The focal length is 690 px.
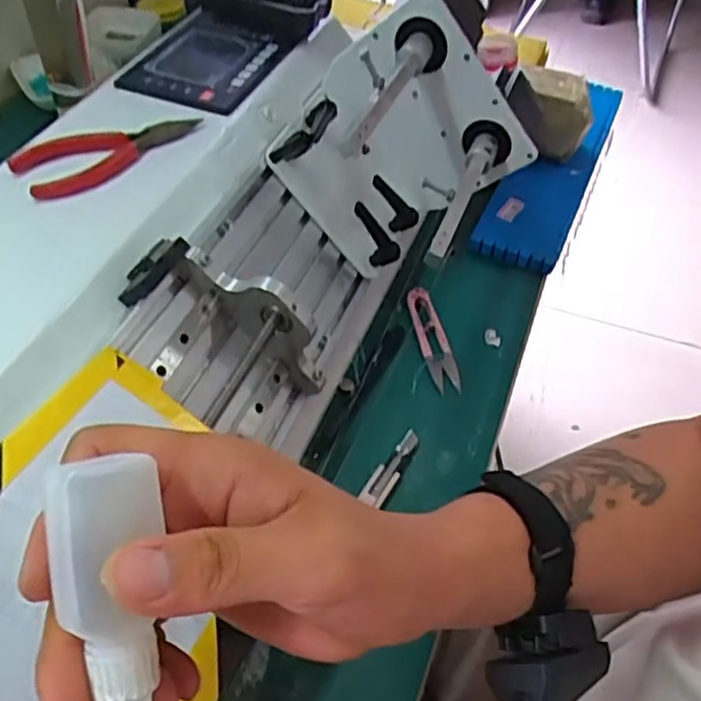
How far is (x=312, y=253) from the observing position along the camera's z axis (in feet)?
1.675

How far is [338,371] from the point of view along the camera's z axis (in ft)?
1.683

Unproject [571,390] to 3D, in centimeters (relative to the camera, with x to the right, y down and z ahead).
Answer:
(53.6, 9.7, 163.7)

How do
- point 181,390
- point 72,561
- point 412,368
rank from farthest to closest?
point 412,368, point 181,390, point 72,561

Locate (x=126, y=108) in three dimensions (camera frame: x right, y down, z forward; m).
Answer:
(-0.163, -0.177, 0.525)

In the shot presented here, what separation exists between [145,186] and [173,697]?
31.8 cm

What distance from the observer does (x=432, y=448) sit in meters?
0.475

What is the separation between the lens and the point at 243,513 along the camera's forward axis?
0.765 ft

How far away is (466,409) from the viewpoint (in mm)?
508

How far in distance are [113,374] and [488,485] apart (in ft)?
0.619

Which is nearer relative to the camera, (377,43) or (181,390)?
(181,390)

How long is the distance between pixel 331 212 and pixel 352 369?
4.53 inches

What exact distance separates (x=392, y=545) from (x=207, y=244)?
0.268 meters

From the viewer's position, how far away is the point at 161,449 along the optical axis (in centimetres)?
23.2

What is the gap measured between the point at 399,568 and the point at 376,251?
312 mm

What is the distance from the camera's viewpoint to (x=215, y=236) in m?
0.446

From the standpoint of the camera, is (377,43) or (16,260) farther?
(377,43)

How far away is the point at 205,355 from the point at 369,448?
132mm

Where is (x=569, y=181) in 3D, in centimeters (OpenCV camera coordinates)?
(22.2, -17.1, 70.0)

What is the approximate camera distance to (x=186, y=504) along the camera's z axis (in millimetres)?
235

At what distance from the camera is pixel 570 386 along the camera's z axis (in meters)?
1.637

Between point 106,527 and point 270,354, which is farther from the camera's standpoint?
point 270,354

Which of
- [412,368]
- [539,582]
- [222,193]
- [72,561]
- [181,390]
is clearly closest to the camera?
[72,561]
